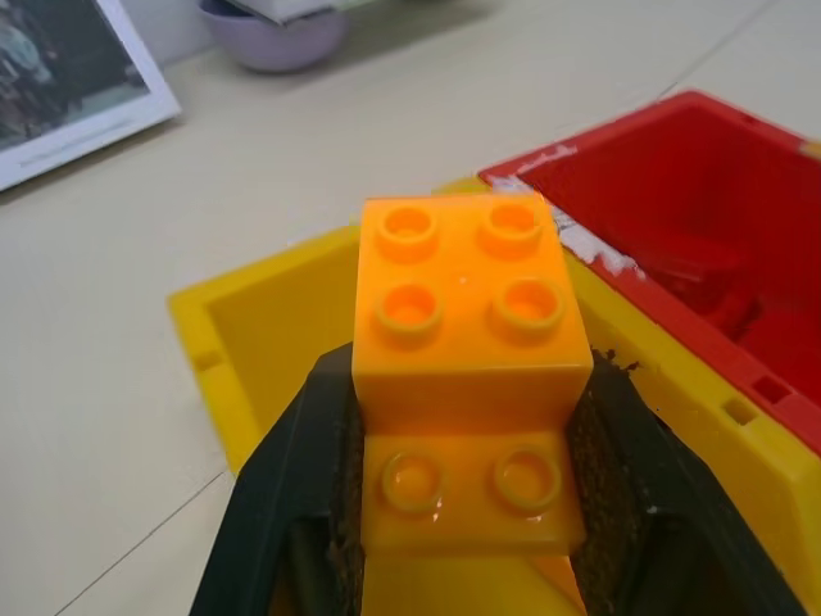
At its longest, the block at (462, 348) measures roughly 6 cm.
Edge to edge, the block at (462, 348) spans 3 cm.
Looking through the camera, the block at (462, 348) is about 7 cm away.
